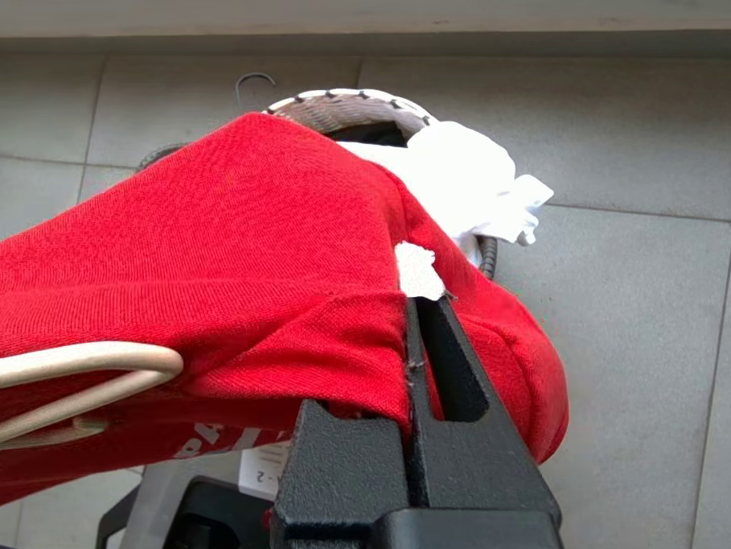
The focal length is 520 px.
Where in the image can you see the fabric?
(336,245)

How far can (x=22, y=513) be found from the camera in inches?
43.87

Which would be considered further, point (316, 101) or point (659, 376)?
point (659, 376)

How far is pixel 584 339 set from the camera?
2.680 feet

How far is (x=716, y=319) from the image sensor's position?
2.528 ft

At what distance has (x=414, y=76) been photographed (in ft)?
3.07

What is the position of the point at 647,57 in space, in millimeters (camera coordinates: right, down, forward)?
(438, -337, 828)

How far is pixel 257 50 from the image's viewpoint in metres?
1.01

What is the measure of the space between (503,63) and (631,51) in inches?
7.58

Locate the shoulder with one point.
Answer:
(293,234)

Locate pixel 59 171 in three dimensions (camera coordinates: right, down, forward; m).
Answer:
(-0.703, -0.238, 1.157)

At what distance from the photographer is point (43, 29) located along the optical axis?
1.05 meters

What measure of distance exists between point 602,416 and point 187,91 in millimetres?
984

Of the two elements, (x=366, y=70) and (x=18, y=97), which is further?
(x=18, y=97)

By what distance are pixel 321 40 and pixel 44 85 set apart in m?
0.73

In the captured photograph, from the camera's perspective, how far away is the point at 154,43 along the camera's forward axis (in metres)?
1.05

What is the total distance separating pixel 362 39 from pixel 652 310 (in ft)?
2.11

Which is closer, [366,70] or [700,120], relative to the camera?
[700,120]

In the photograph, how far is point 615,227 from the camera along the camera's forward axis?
2.695 feet
